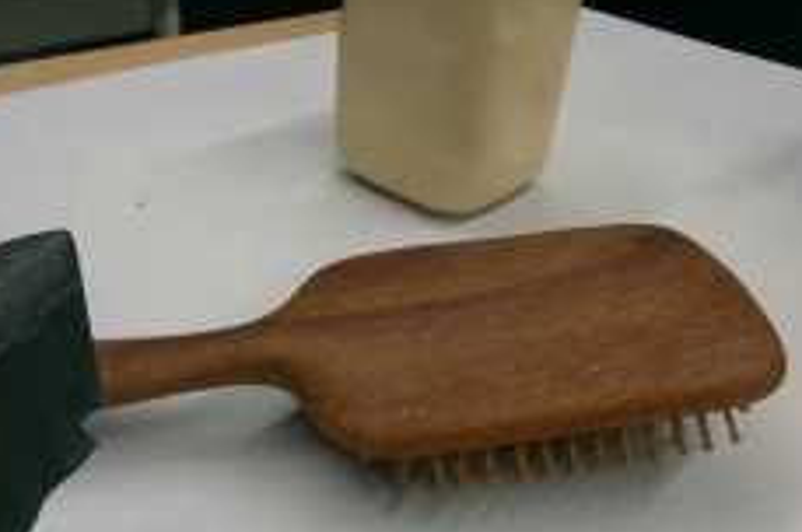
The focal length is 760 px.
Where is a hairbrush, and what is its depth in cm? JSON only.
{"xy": [481, 330], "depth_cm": 19.5}
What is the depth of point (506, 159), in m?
0.32
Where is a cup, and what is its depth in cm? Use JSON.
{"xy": [457, 57], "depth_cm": 28.8}
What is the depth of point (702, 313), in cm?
19.9
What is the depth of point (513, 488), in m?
0.20
